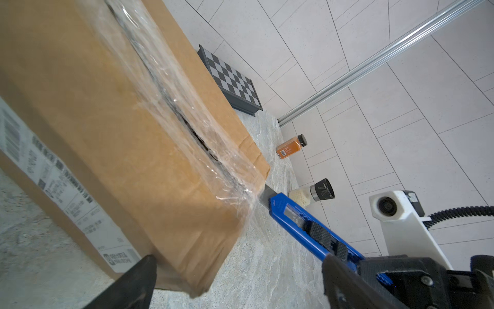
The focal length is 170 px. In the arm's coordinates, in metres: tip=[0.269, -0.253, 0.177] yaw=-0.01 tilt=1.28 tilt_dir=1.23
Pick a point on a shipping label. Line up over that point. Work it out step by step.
Shipping label: pixel (53, 182)
Going straight down, the gripper lands at: (217, 268)
Offset right in the image ≈ -0.088 m
Offset up in the image ≈ 0.038 m
Image right, in the arm's axes = (cos(yaw), sin(yaw)) = (cos(-0.01), sin(-0.01)) = (1.000, -0.010)
Image up, in the arm's axes = (-sin(yaw), cos(yaw)) = (0.010, 1.000)
Move = offset right · image right + offset up · image up = -0.088 · (1.000, -0.010) + 0.038 · (0.010, 1.000) = (-0.088, 0.039) m
New position = tip + move = (0.269, -0.253) + (-0.088, 0.039) = (0.181, -0.214) m
Distance to move = √((-0.088)² + 0.039²) = 0.096 m
Lined up already (within 0.02 m)? 0.096 ≥ 0.02, so no
